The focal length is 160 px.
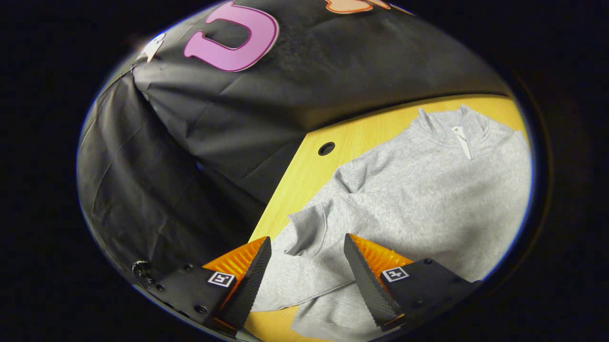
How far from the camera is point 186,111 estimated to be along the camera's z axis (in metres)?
0.426

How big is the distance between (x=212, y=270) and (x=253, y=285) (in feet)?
0.098

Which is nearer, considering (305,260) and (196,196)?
(305,260)

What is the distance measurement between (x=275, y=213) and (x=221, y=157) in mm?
415

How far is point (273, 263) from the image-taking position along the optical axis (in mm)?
243

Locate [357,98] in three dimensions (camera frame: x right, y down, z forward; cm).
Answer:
(14.0, -23.2, 34.5)

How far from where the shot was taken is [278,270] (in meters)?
0.231

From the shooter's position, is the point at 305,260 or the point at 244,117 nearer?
the point at 305,260

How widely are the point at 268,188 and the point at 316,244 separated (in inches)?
20.13

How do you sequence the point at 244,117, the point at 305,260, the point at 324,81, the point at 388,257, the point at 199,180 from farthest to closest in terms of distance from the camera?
the point at 199,180 > the point at 244,117 > the point at 324,81 > the point at 305,260 > the point at 388,257

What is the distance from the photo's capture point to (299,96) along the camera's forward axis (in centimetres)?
38.0

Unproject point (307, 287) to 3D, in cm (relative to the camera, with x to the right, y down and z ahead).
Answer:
(0.3, 18.5, 16.5)

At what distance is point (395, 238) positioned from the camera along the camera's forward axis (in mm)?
154

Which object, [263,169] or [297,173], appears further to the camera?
[263,169]

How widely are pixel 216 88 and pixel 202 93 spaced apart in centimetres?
7.0

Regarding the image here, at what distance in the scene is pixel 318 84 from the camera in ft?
1.090

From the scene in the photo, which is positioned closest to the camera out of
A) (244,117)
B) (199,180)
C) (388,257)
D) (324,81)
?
(388,257)

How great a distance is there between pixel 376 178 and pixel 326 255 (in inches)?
6.53

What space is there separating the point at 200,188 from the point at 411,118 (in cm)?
81.3

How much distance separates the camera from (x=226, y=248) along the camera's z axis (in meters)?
0.551

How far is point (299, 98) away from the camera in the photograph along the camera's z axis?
38.5 centimetres

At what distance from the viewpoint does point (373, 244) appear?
0.115m

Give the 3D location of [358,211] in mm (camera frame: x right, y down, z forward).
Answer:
(79, 61, 211)
